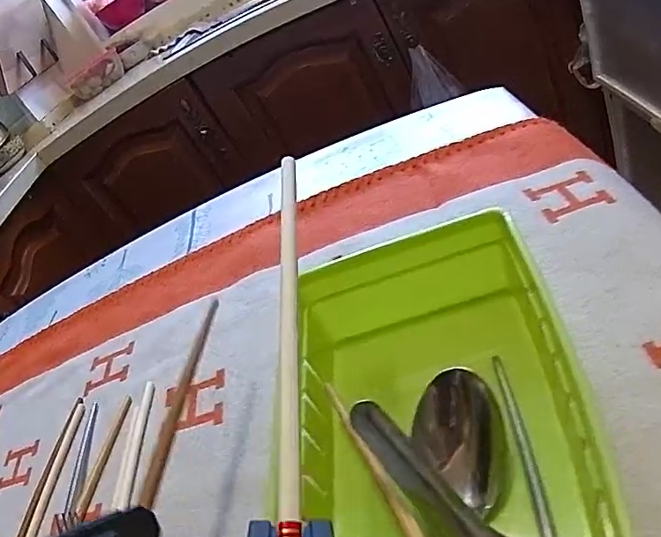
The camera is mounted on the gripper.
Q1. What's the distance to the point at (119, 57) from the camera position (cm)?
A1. 124.5

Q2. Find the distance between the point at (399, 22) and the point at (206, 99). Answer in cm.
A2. 38.1

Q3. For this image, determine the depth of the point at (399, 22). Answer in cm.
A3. 91.7

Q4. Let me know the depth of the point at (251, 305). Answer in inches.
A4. 14.3

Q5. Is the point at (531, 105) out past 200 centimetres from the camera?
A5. no

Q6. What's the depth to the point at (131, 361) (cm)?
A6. 37.9

